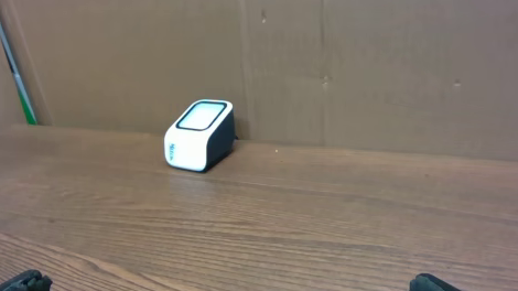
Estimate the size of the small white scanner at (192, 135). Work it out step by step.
Actual size ~ 12.3 cm
Endpoints: (165, 135), (235, 135)
Size in pixels = 235 - 165 = 70 px
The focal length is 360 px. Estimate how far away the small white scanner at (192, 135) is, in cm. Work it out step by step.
Distance from the camera = focal length * actual size / size in pixels = 360 * 12.3 / 70 = 63.3 cm
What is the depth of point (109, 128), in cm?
89.5
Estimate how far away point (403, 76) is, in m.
0.544
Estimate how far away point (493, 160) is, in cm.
53.3
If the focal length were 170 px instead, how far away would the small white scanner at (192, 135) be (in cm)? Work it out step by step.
Distance from the camera = focal length * actual size / size in pixels = 170 * 12.3 / 70 = 29.9 cm
